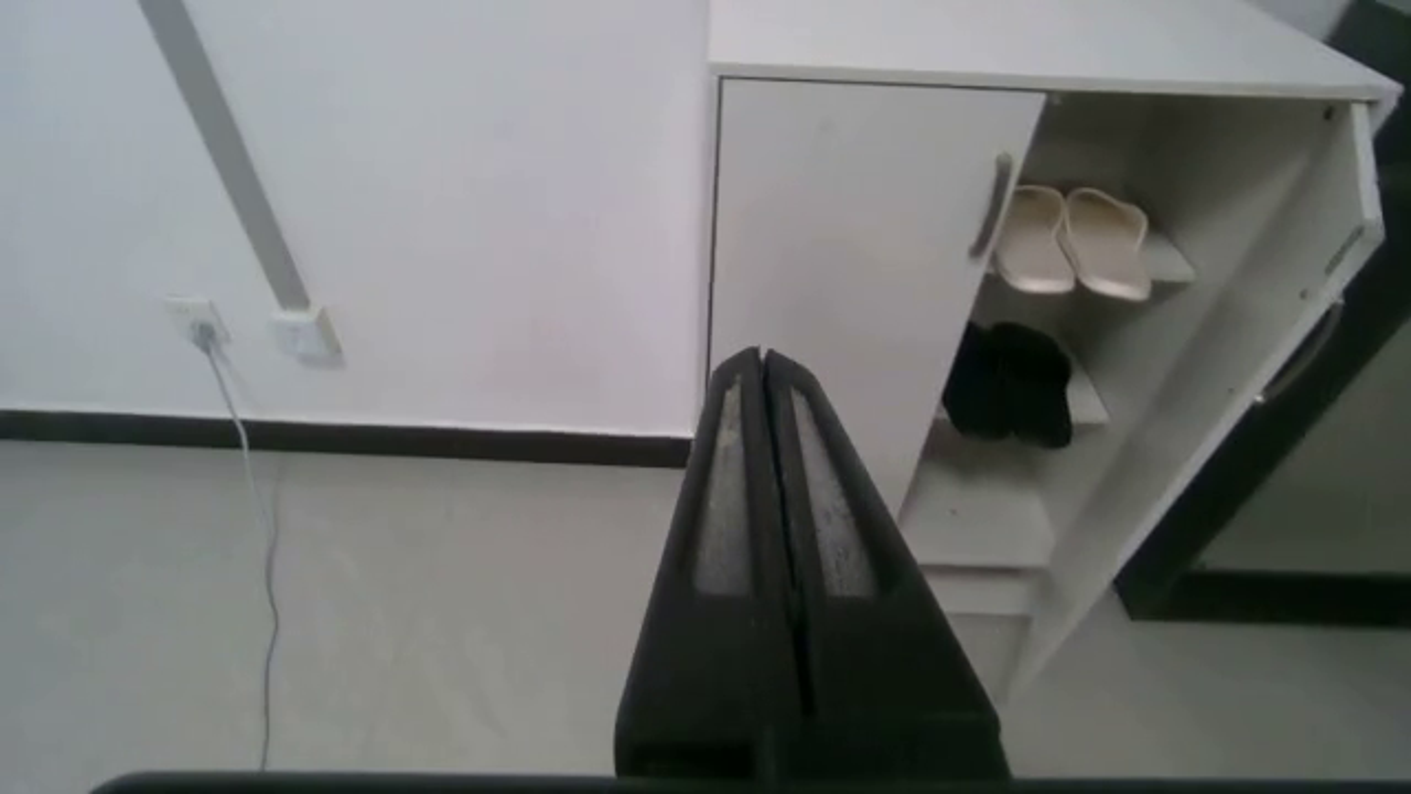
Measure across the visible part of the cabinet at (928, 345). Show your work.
Real size ≈ 47.9 cm
Endpoints: (710, 344), (1292, 348)
Size in the image = √((1292 - 710)² + (348 - 344)²) = 582 px
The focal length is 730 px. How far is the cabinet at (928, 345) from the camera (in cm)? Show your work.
Depth = focal length · real size / size in the image = 730 · 47.9 / 582 = 60.1 cm
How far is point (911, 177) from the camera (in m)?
0.548
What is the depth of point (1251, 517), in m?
0.882
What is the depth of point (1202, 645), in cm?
101.7
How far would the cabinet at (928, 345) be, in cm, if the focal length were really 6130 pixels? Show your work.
Depth = focal length · real size / size in the image = 6130 · 47.9 / 582 = 504.5 cm
